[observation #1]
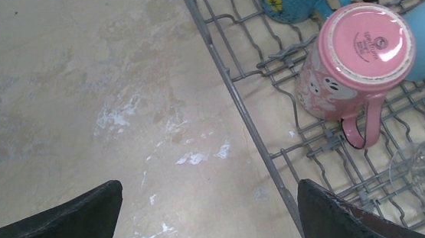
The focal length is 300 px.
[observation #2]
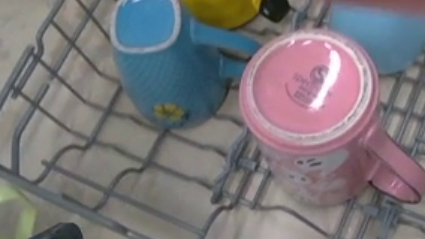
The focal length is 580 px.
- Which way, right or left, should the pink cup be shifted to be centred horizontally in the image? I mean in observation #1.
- left
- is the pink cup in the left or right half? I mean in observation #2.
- right
